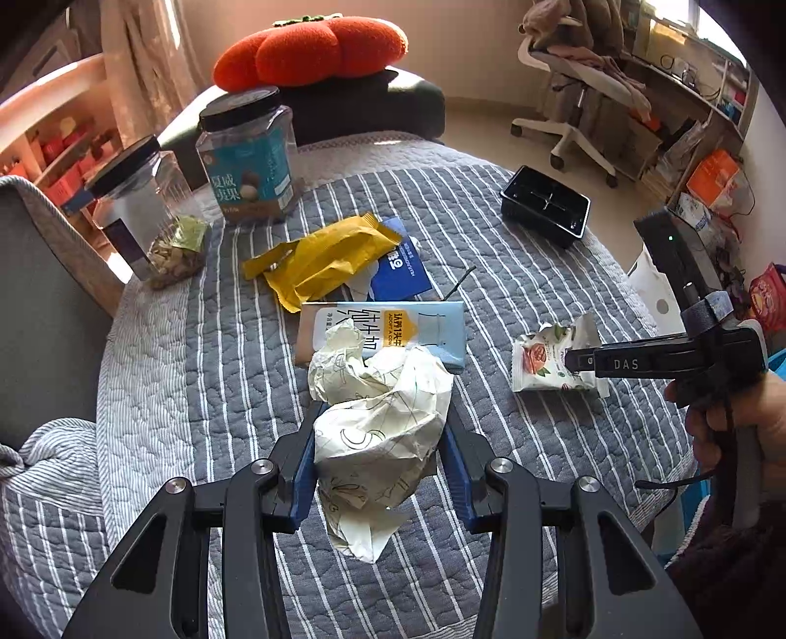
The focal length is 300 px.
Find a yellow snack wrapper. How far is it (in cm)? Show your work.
Location: (318, 262)
Opposite edges: (270, 286), (387, 227)
Size in pixels = sqrt((387 - 270)**2 + (286 - 227)**2) = 131 px
True size ~ 12.2 cm
Distance = focal length * true size / size in pixels = 300 * 12.2 / 131 = 27.9 cm
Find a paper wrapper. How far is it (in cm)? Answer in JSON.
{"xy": [378, 435], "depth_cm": 9.2}
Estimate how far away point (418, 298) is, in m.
0.274
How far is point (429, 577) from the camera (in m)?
0.154
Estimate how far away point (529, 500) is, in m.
0.059
